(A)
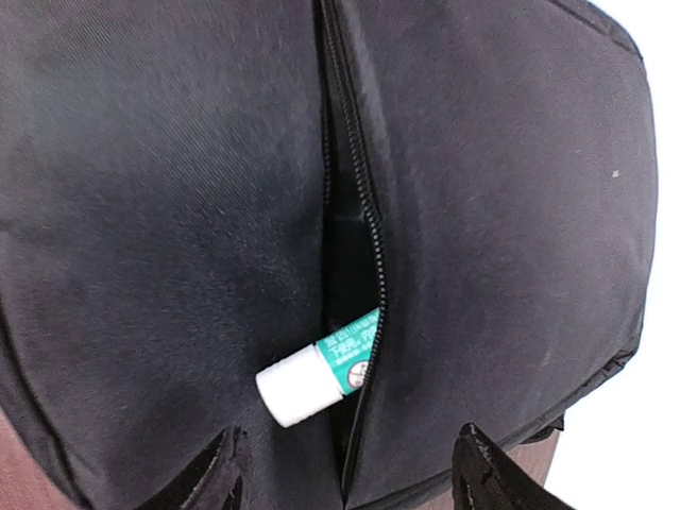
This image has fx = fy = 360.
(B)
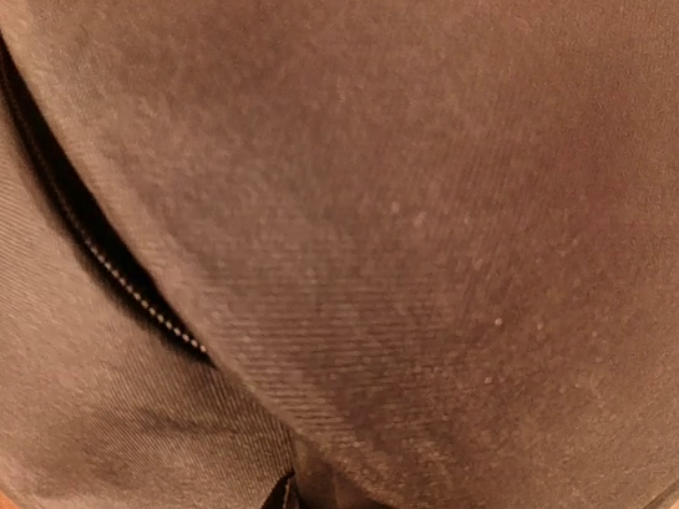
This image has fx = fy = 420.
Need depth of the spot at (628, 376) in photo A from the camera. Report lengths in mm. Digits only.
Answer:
292
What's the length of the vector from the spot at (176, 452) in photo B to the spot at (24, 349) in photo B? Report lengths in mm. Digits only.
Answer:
40
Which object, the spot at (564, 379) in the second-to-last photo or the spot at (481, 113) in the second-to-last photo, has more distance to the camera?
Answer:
spot at (564, 379) in the second-to-last photo
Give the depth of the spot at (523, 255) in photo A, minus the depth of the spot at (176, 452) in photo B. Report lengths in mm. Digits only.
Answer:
40
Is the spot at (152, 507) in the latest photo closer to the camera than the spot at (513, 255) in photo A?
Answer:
Yes
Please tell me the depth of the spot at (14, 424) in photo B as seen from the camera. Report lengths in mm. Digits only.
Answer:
76
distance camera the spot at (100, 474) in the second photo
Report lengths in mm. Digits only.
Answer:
84
